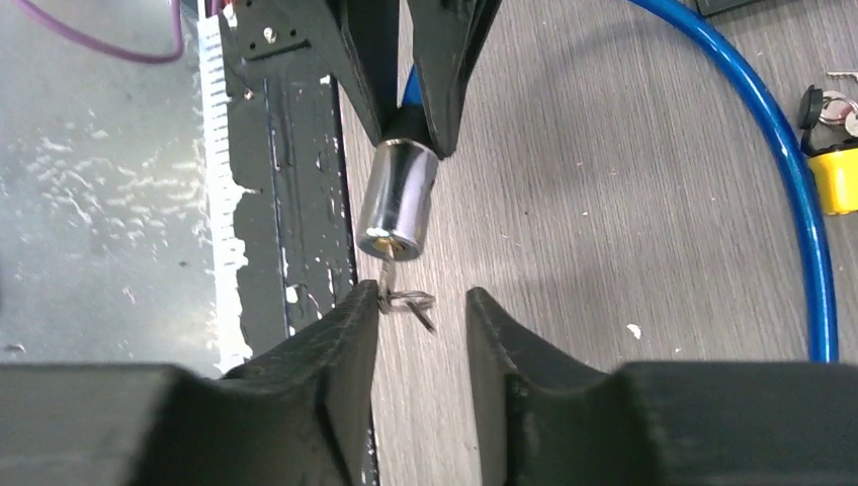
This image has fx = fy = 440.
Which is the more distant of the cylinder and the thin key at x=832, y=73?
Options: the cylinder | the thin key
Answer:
the thin key
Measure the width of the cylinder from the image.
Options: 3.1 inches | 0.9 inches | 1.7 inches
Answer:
0.9 inches
